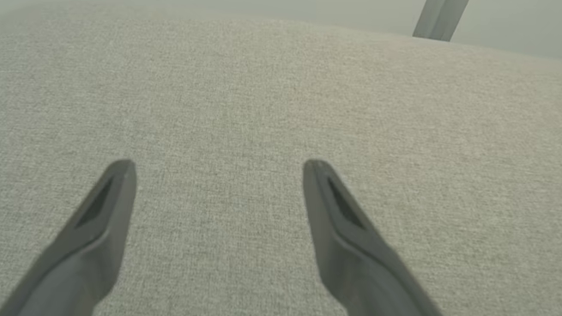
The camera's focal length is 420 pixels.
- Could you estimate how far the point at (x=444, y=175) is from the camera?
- 11.3 in
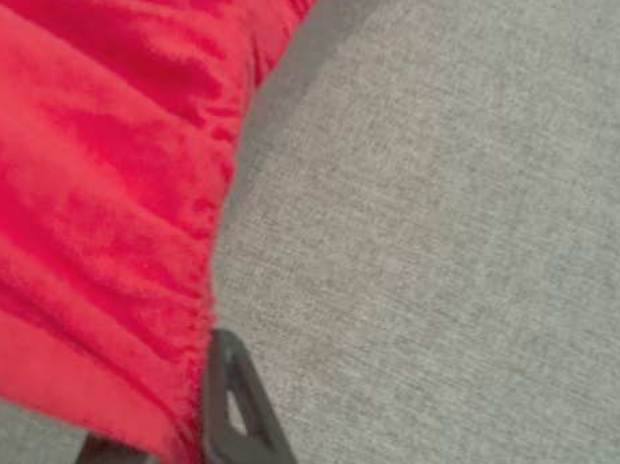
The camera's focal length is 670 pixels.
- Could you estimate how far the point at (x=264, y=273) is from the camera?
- 6.7 in
